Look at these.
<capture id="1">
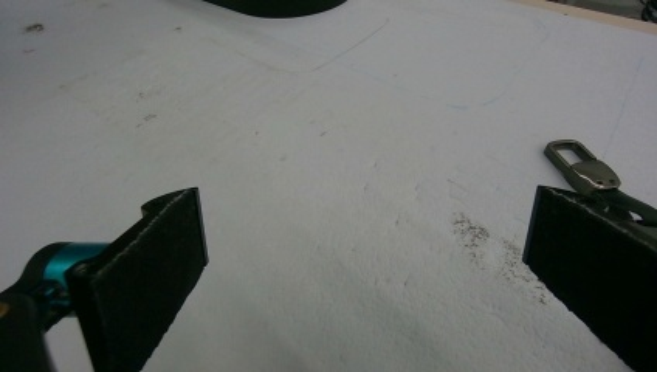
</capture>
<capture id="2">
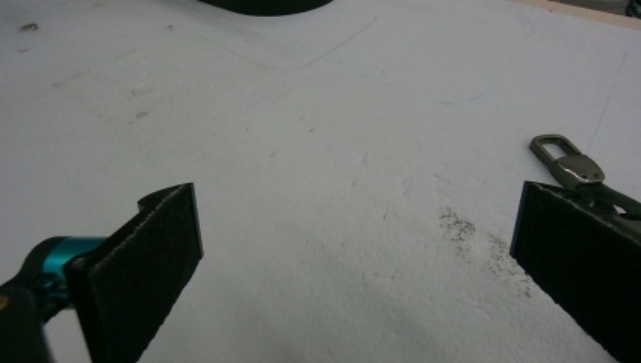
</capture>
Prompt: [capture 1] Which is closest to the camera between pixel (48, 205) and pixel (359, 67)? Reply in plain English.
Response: Looking at pixel (48, 205) and pixel (359, 67), the camera sits closer to pixel (48, 205).

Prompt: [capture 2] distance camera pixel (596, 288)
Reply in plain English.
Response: The range from the camera to pixel (596, 288) is 6.6 centimeters.

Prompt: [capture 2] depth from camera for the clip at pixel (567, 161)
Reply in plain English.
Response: The clip at pixel (567, 161) has a depth from the camera of 18.2 centimeters.

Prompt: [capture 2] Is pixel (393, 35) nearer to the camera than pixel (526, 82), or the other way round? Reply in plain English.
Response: From the camera's viewpoint, the closer of pixel (526, 82) and pixel (393, 35) is pixel (526, 82).

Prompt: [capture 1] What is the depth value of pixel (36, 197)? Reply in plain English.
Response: Pixel (36, 197) is at a depth of 19.4 centimeters.

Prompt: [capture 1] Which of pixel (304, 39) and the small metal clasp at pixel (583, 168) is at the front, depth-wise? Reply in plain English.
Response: When pixel (304, 39) and the small metal clasp at pixel (583, 168) are compared by distance to the camera, the closer is the small metal clasp at pixel (583, 168).

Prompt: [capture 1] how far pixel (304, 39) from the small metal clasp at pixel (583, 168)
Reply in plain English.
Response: Measured point to point, pixel (304, 39) and the small metal clasp at pixel (583, 168) are 23.9 centimeters apart.

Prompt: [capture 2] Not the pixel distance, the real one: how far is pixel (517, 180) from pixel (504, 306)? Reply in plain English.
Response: The segment joining pixel (517, 180) and pixel (504, 306) has a length of 7.7 centimeters.

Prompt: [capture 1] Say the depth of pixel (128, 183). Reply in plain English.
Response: In camera coordinates, pixel (128, 183) has a depth of 19.8 centimeters.

